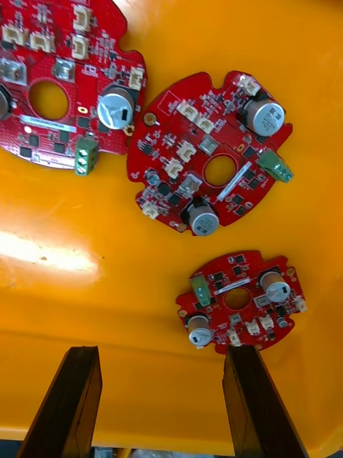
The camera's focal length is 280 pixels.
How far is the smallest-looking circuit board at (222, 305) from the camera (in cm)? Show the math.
Physical size ≈ 9.2 cm
Opposite edges: (178, 315), (301, 290)
Size in pixels = √((301 − 178)² + (315 − 290)²) = 126 px
Depth = focal length × physical size / size in pixels = 280 × 9.2 / 126 = 20.4 cm
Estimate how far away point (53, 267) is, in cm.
19.4
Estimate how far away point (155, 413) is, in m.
0.210
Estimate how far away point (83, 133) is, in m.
0.149
